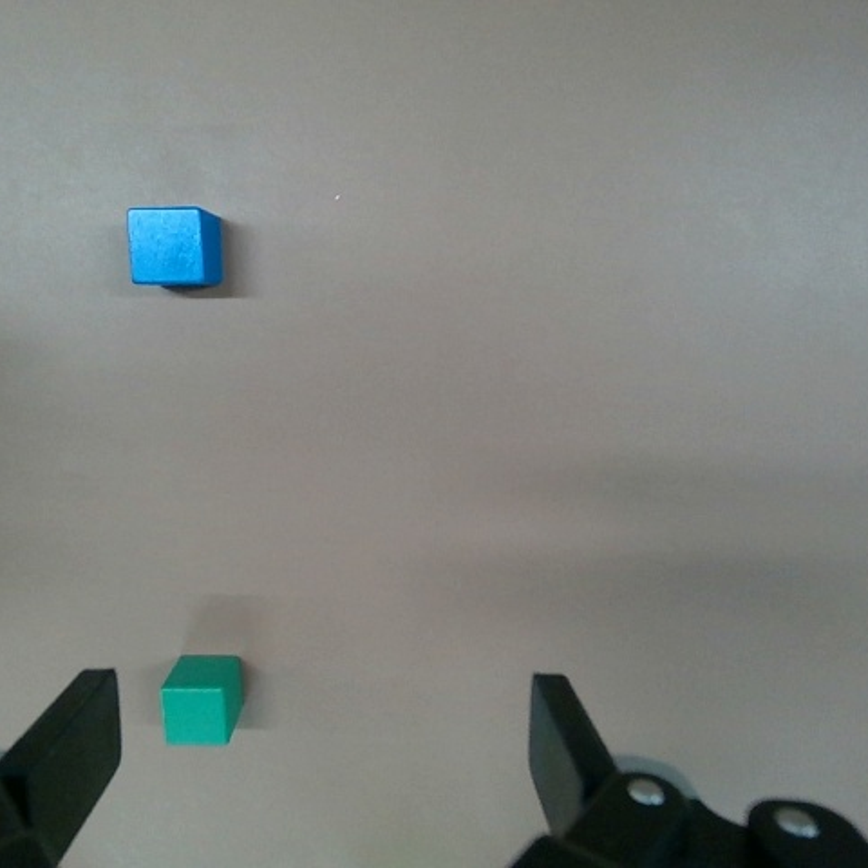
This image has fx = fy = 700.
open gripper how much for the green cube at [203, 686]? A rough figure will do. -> Somewhere near 6 centimeters.
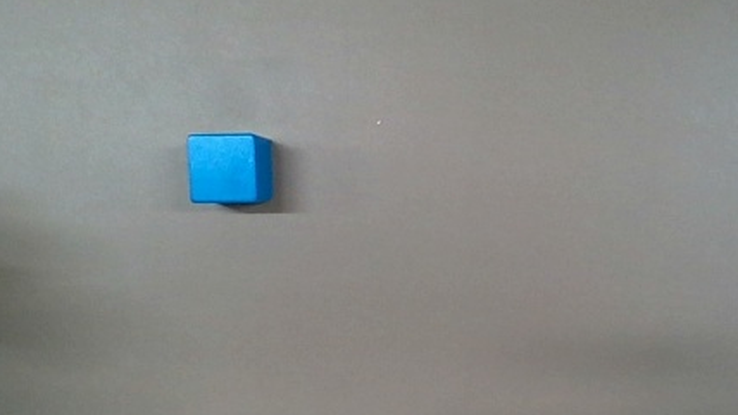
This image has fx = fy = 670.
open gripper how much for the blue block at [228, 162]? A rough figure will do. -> Somewhere near 6 centimeters.
